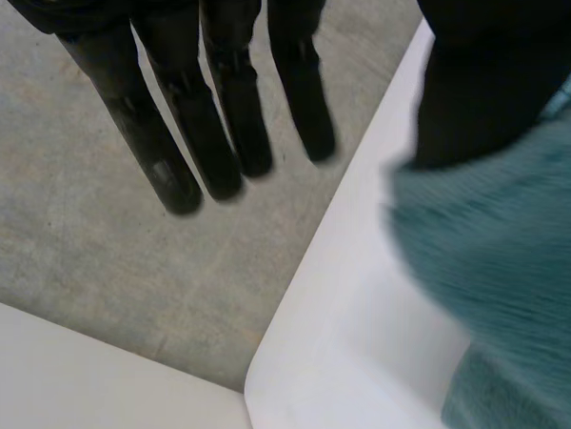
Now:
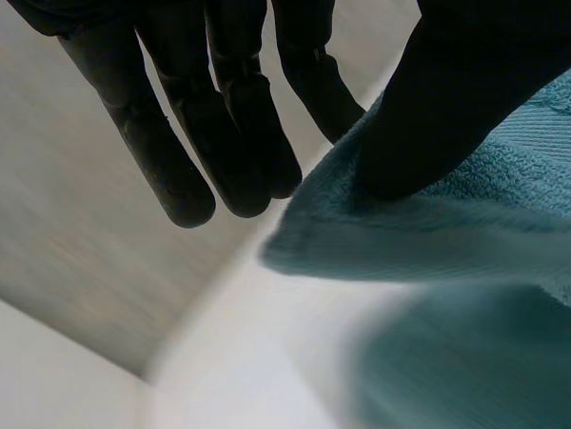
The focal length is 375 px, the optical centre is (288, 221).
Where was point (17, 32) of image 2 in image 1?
[75, 95]
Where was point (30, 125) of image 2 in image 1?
[105, 179]
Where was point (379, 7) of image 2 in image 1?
out of view
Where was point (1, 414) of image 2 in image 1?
out of view
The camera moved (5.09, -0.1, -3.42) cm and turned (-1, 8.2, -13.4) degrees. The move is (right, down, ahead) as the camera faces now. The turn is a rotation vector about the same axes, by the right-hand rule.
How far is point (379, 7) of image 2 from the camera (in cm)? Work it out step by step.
Match in image 1: out of view, so can't triangulate
Depth ≈ 67.2 cm
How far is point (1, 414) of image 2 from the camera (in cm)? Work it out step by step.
Match in image 1: out of view, so can't triangulate
Depth ≈ 34.5 cm
